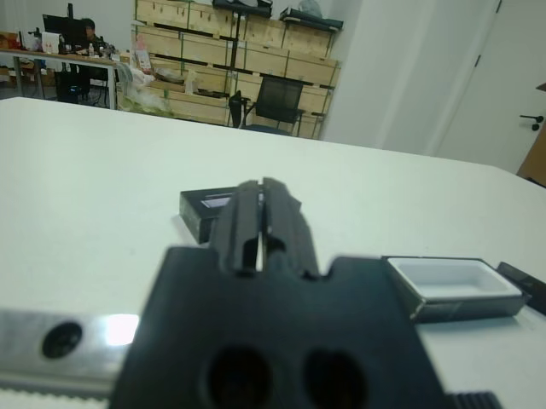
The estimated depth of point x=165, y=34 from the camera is 250 cm.
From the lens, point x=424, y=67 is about 231 cm away.
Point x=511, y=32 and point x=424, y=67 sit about 65 cm from each other.
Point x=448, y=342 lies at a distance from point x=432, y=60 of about 296 cm.
